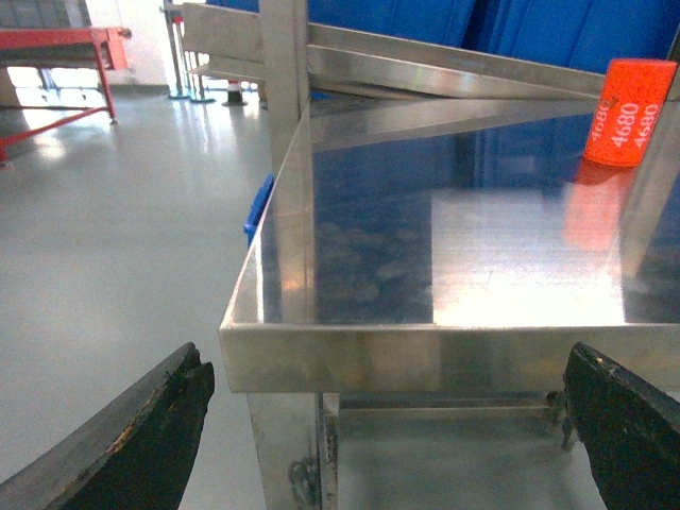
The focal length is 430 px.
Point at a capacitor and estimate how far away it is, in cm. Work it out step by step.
Pixel: (629, 113)
Edges: (599, 101), (656, 120)
Size in pixels = √((656 − 599)² + (120 − 101)²) = 60 px
True size ≈ 4.9 cm
Depth = focal length × true size / size in pixels = 430 × 4.9 / 60 = 35.1 cm
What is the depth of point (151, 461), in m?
0.076
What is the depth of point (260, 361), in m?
0.202
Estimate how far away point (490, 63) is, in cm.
69.2
